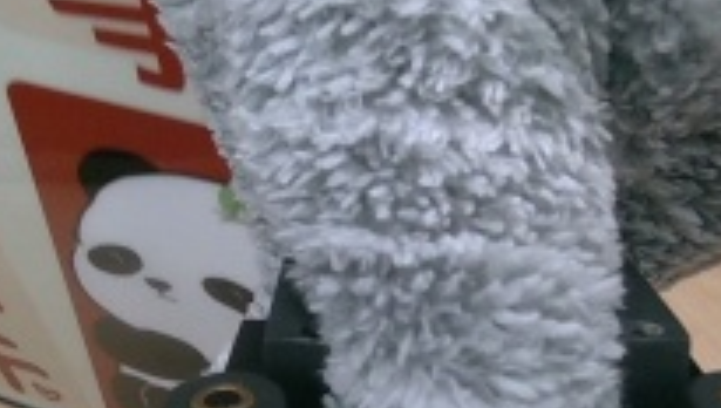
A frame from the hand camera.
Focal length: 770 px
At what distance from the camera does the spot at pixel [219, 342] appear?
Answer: Around 21.7 cm.
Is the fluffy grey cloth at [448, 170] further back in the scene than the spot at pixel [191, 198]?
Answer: nope
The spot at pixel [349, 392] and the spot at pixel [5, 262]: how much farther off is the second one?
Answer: I'd say 15.1 cm.
